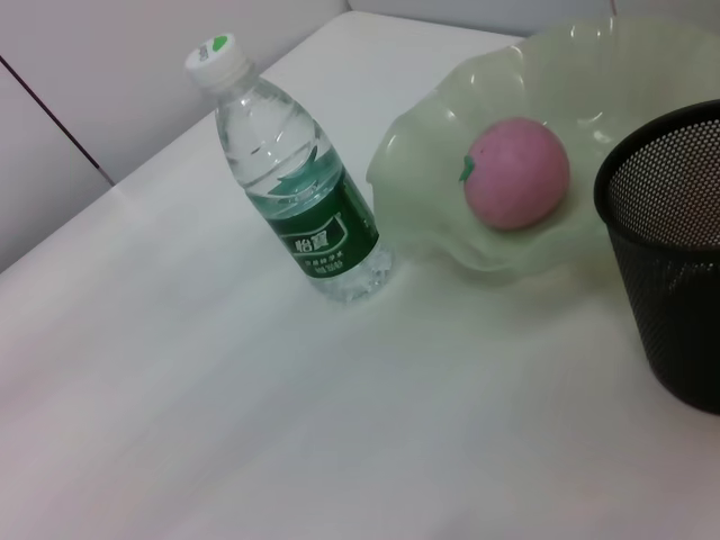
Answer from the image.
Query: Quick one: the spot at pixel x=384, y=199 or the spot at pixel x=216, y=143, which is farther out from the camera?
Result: the spot at pixel x=216, y=143
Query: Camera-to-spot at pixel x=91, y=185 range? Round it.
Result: 0.80 m
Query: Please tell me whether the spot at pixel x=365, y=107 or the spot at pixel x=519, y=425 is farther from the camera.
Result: the spot at pixel x=365, y=107
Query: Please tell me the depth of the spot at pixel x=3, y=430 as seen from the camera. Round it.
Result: 0.53 m
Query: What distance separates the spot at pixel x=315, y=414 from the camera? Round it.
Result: 0.39 m
